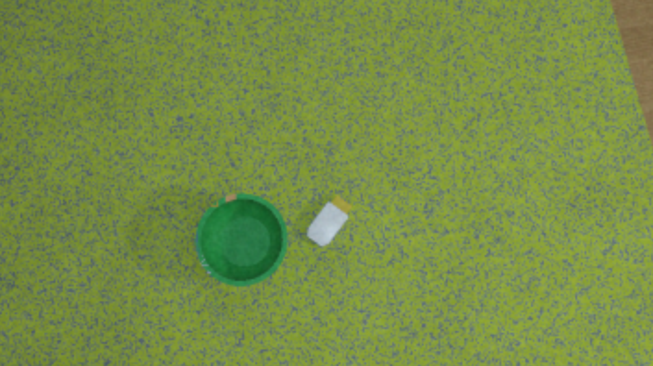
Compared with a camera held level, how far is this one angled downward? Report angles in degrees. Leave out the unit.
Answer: 82
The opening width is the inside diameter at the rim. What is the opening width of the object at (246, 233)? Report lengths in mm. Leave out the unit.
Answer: 74
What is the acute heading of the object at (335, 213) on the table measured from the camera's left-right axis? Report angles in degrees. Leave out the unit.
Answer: 53
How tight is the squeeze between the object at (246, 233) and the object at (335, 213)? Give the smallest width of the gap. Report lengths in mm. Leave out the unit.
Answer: 23
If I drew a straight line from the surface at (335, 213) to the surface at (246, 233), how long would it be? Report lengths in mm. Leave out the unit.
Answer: 85
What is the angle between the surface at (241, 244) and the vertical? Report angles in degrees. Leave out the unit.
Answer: 90
